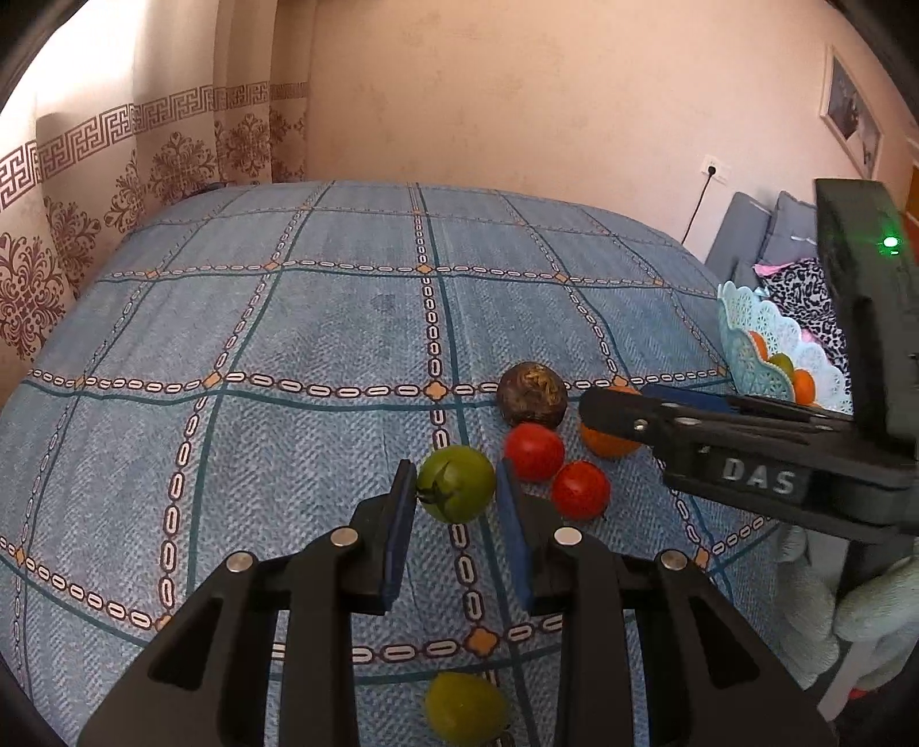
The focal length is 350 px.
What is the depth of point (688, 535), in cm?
14.6
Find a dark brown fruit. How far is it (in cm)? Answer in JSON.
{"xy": [531, 390], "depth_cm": 17.5}
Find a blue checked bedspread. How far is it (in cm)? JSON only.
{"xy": [244, 380], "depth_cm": 16.4}
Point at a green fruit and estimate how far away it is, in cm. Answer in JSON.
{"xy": [458, 476], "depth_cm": 11.3}
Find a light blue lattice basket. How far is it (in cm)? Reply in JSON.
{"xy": [745, 312], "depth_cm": 26.8}
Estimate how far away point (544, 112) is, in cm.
86.1
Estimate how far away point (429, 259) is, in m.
0.289
